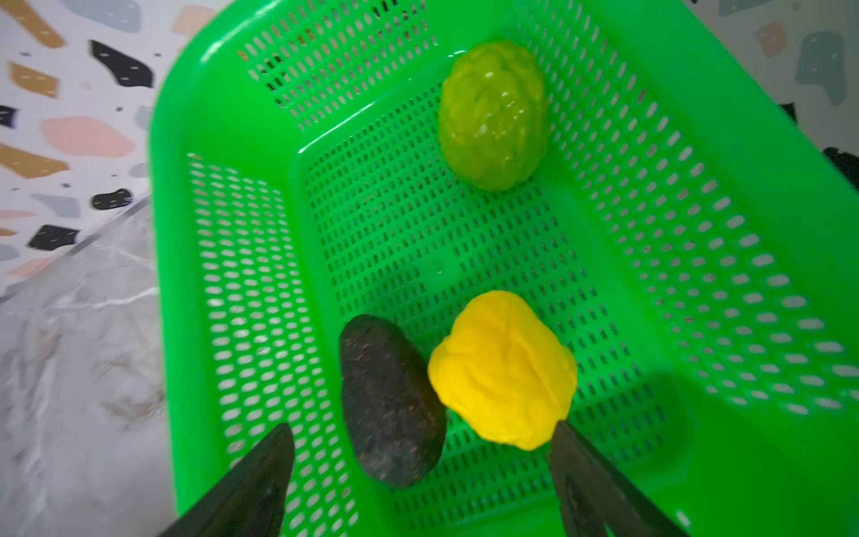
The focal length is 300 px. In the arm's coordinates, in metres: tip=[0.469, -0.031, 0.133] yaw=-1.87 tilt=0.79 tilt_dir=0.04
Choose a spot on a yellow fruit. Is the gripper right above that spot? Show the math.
Yellow fruit: at (502, 372)
Going straight down, the gripper lands at: (454, 409)
Offset right in the image: about 0.023 m
Offset up in the image: about 0.017 m
Image right, in the arm's axes = (cos(yaw), sin(yaw)) = (cos(-1.87), sin(-1.87)) = (-0.295, -0.956)
Image up, in the arm's axes = (-sin(yaw), cos(yaw)) = (0.956, -0.295)
Move = offset right * image right + offset up * image up = 0.023 * (-0.295, -0.956) + 0.017 * (0.956, -0.295) = (0.009, -0.027) m
New position = tip + move = (0.469, -0.031) + (0.009, -0.027) = (0.478, -0.058) m
Distance to move = sqrt(0.009^2 + (-0.027)^2) = 0.028 m
Lined up (within 0.02 m)? 0.028 >= 0.02, so no
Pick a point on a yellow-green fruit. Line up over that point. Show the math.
Yellow-green fruit: at (492, 117)
Going straight down, the gripper lands at: (454, 409)
Offset right in the image: about 0.027 m
Offset up in the image: about 0.135 m
Image right, in the arm's axes = (cos(yaw), sin(yaw)) = (cos(-1.87), sin(-1.87)) = (-0.295, -0.956)
Image up, in the arm's axes = (-sin(yaw), cos(yaw)) = (0.956, -0.295)
Move = offset right * image right + offset up * image up = 0.027 * (-0.295, -0.956) + 0.135 * (0.956, -0.295) = (0.121, -0.066) m
New position = tip + move = (0.469, -0.031) + (0.121, -0.066) = (0.590, -0.097) m
Distance to move = sqrt(0.121^2 + (-0.066)^2) = 0.138 m
Lined up already (within 0.02 m)? 0.138 >= 0.02, so no
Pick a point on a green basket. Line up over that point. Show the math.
Green basket: at (233, 279)
Going straight down, the gripper lands at: (454, 409)
Offset right in the image: about -0.135 m
Offset up in the image: about 0.066 m
Image right, in the arm's axes = (cos(yaw), sin(yaw)) = (cos(-1.87), sin(-1.87)) = (-0.295, -0.956)
Image up, in the arm's axes = (-sin(yaw), cos(yaw)) = (0.956, -0.295)
Move = offset right * image right + offset up * image up = -0.135 * (-0.295, -0.956) + 0.066 * (0.956, -0.295) = (0.103, 0.110) m
New position = tip + move = (0.469, -0.031) + (0.103, 0.110) = (0.572, 0.079) m
Distance to move = sqrt(0.103^2 + 0.110^2) = 0.151 m
Lined up already (within 0.02 m)? 0.151 >= 0.02, so no
